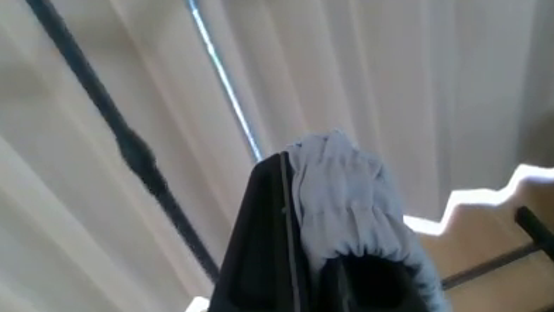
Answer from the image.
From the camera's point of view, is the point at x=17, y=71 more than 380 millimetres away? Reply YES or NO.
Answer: YES
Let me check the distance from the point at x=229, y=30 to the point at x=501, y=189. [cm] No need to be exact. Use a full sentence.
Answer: As the crow flies, the point at x=229, y=30 to the point at x=501, y=189 is 89 centimetres.
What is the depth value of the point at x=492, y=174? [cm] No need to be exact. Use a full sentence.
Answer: The point at x=492, y=174 has a depth from the camera of 121 centimetres.
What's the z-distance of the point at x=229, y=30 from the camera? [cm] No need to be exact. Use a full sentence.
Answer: The point at x=229, y=30 sits 76 centimetres from the camera.
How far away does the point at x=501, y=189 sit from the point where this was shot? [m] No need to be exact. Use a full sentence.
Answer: The depth of the point at x=501, y=189 is 1.26 metres.
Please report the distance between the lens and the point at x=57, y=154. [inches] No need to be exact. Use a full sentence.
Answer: The estimated depth of the point at x=57, y=154 from the camera is 33 inches.
